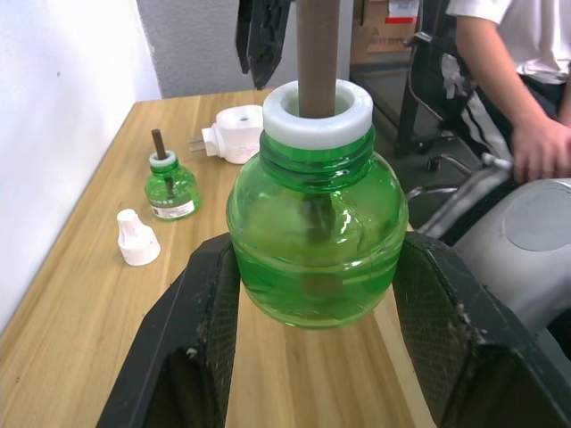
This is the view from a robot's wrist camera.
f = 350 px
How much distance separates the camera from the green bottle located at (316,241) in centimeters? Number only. 7.2
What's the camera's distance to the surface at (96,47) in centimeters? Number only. 41.2
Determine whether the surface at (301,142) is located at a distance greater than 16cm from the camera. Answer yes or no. No
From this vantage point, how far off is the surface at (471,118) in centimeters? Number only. 84.0
